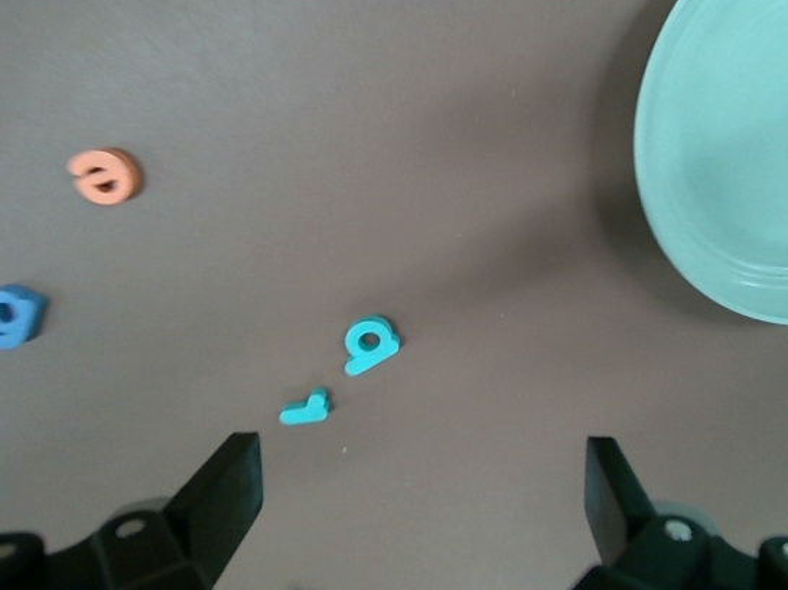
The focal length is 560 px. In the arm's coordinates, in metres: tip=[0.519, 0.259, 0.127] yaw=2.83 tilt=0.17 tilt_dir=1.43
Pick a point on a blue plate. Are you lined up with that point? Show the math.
Blue plate: pixel (781, 117)
Going straight down, the gripper lands at: (433, 290)
Gap right in the picture: about 0.169 m
Gap up in the picture: about 0.085 m
Picture right, in the arm's axes = (cos(yaw), sin(yaw)) = (cos(2.83), sin(2.83)) = (-0.952, 0.307)
Picture up, in the arm's axes = (-sin(yaw), cos(yaw)) = (-0.307, -0.952)
Move = gap right * picture right + gap up * picture up = 0.169 * (-0.952, 0.307) + 0.085 * (-0.307, -0.952) = (-0.187, -0.029) m
New position = tip + move = (0.519, 0.259) + (-0.187, -0.029) = (0.332, 0.230) m
Distance to move = sqrt((-0.187)^2 + (-0.029)^2) = 0.189 m
Lined up (within 0.02 m)? 0.189 >= 0.02, so no
